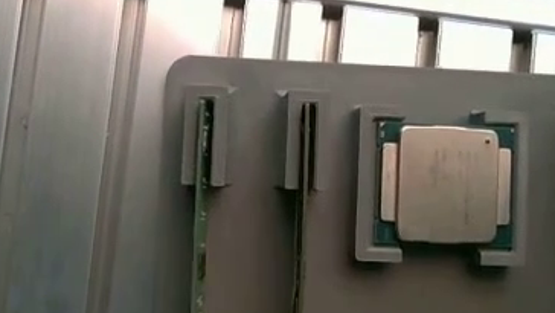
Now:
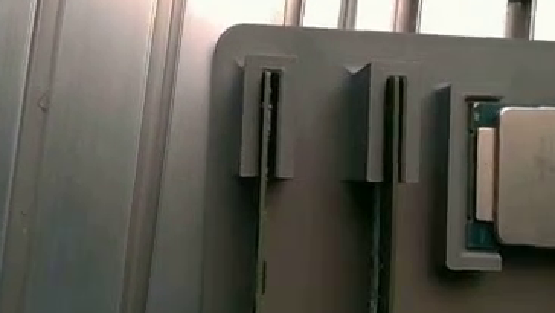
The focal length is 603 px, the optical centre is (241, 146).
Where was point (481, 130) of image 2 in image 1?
[385, 145]
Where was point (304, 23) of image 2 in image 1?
[242, 53]
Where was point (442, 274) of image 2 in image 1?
[355, 264]
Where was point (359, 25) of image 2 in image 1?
[290, 53]
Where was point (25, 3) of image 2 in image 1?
[8, 38]
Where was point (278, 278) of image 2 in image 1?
[218, 268]
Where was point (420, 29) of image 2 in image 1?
[340, 57]
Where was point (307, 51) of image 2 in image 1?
[244, 77]
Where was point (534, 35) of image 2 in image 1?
[438, 63]
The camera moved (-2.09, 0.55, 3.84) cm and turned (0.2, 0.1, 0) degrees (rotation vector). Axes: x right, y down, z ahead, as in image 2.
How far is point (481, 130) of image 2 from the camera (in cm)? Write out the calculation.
In image 1: (385, 145)
Lens distortion: small
Corrected for the turn = (385, 145) rotated by (-0.2, -0.1, 0) degrees = (384, 147)
Disparity in x = 384 − 481 = -97 px
Pixels from centre = 384 − 241 = 143 px
Depth = (focal length × move right − pixels from centre × move ahead) / disparity = (603 × (-2.09) − 143 × 3.84) / (-97) = (-1260.27 − 549.12) / (-97) = -1809.39 / (-97) = 18.7 cm
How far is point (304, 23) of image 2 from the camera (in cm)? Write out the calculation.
In image 1: (242, 53)
Lens distortion: small
Corrected for the turn = (242, 53) rotated by (-0.2, -0.1, 0) degrees = (241, 55)
Disparity in x = 241 − 304 = -63 px
Pixels from centre = 241 − 241 = 0 px
Depth = (focal length × move right − pixels from centre × move ahead) / disparity = (603 × (-2.09) − 0 × 3.84) / (-63) = (-1260.27 − 0) / (-63) = -1260.27 / (-63) = 20.0 cm
